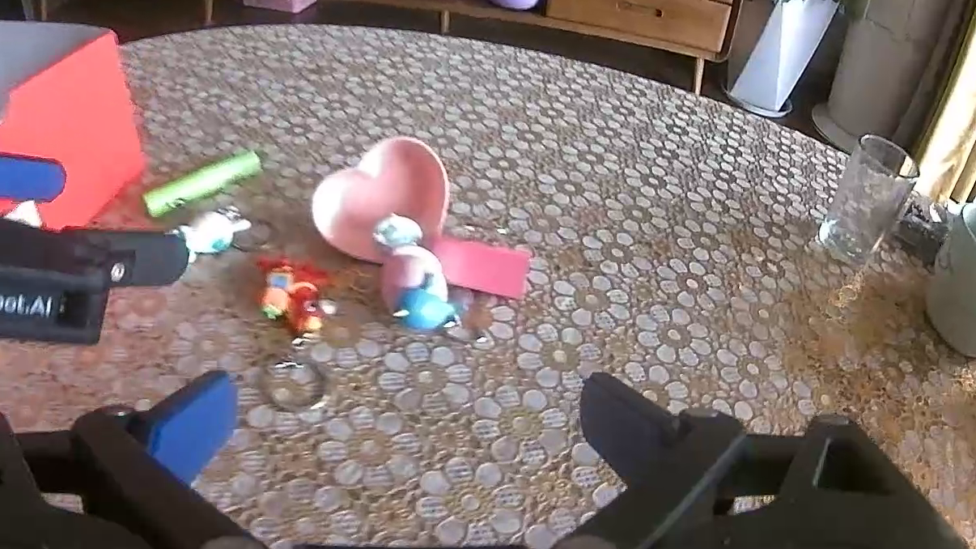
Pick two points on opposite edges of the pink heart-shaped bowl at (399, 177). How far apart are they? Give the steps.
Real size ≈ 7.7 cm
Edge pixels: (329, 242), (443, 166)
Size in pixels = √((443 - 329)² + (242 - 166)²) = 137 px
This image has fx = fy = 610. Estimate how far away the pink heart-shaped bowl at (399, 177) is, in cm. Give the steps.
Depth = focal length · real size / size in pixels = 610 · 7.7 / 137 = 34.3 cm
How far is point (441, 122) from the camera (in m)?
0.45
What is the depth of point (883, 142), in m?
0.32
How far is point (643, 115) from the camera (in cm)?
48.1
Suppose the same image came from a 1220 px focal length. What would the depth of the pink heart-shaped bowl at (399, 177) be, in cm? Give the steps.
Depth = focal length · real size / size in pixels = 1220 · 7.7 / 137 = 68.6 cm
